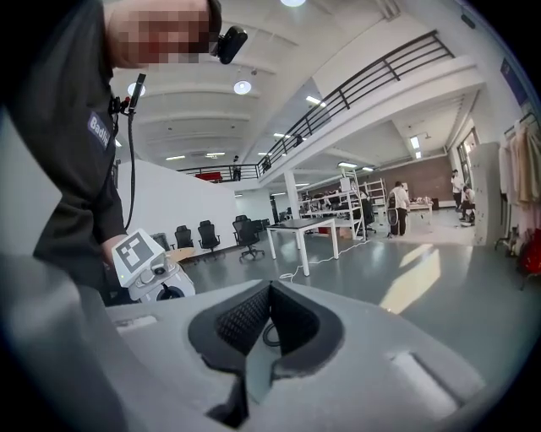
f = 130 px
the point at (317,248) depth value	2655 mm
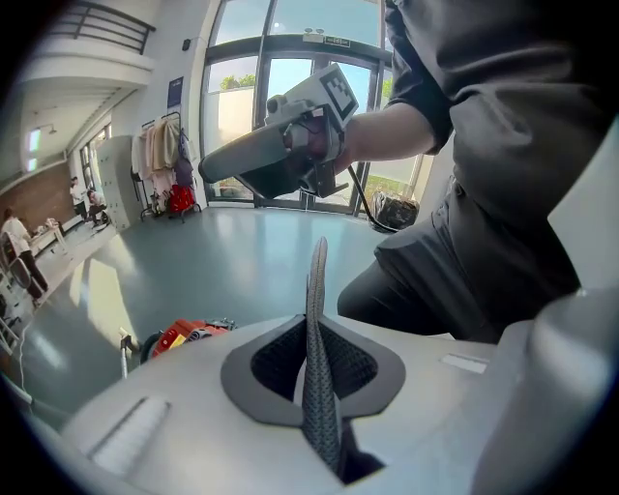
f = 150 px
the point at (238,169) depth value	112 mm
